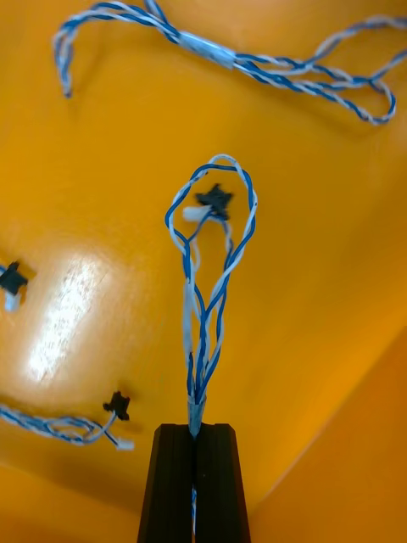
> What is the distance between point 17,295 and point 189,323, measured point to point in cm? Just the number.
7.5
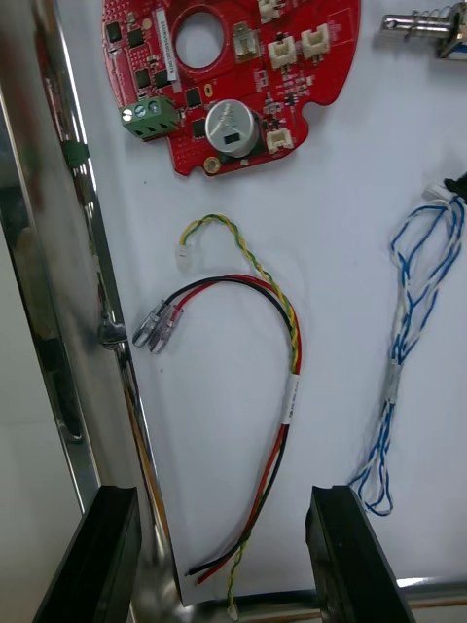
> What is the distance between the white sleeve near 290,394 and point 17,39, measured point to point in cm? Just the number.
16.6
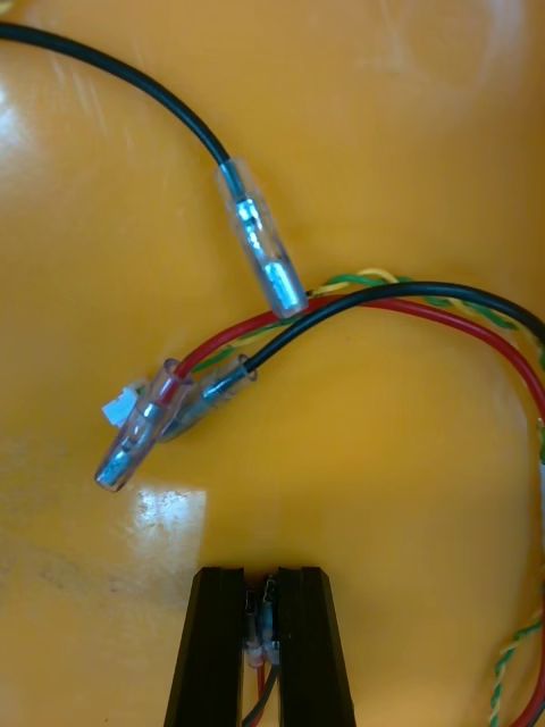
> What is the distance between point 349,303 and point 453,533, measured point to point in cm? Just the number.
5.9
